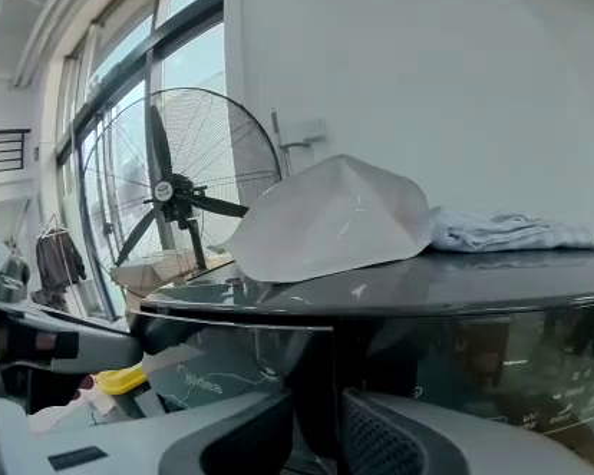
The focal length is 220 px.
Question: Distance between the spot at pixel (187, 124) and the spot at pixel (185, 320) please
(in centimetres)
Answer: roughly 83.4 cm

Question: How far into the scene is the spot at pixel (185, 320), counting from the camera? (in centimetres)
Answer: roughly 13.1 cm

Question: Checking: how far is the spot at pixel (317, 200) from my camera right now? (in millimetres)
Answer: roughly 160 mm

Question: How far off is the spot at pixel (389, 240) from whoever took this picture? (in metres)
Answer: roughly 0.173 m

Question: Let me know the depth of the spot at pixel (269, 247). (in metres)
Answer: roughly 0.147 m

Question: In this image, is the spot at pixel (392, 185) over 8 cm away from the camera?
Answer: yes

